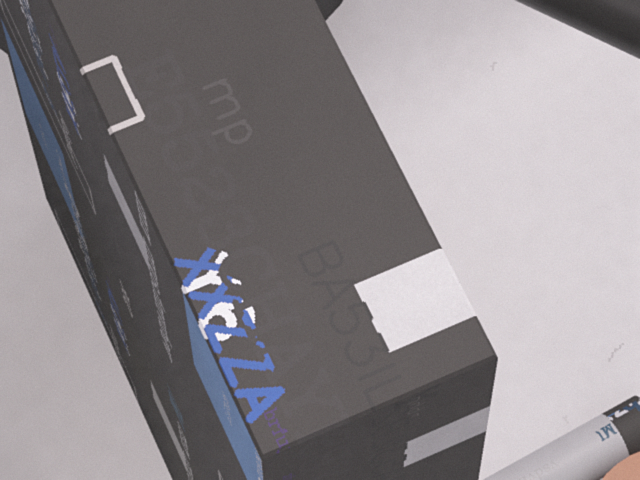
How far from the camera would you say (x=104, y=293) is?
0.771m

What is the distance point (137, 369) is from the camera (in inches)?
30.17

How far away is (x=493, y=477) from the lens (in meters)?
0.800

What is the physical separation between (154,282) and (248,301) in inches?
2.43

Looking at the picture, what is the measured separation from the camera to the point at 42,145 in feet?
2.530

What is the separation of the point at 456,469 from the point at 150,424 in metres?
0.229

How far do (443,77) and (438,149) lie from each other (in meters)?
0.028

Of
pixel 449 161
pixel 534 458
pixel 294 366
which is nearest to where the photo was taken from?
pixel 294 366

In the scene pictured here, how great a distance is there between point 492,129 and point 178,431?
0.207 metres

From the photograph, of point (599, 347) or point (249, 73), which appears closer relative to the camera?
point (249, 73)

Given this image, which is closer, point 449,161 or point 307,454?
point 307,454

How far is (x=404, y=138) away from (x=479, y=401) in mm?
315

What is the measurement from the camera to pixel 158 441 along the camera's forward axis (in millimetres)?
805

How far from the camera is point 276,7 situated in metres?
0.569

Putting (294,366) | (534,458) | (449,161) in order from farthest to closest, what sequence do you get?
(449,161), (534,458), (294,366)

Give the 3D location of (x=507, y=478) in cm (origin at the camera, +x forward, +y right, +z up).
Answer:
(79.7, 6.0, -7.6)

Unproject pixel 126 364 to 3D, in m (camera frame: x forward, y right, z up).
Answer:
(0.804, -0.062, -0.040)

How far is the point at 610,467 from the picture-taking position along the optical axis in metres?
0.803

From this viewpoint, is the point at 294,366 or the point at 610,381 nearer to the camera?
the point at 294,366

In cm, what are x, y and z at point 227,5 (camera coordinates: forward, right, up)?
(56.9, -2.1, 5.3)

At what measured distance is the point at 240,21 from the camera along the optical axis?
0.568 meters

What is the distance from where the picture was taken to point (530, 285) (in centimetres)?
84.2
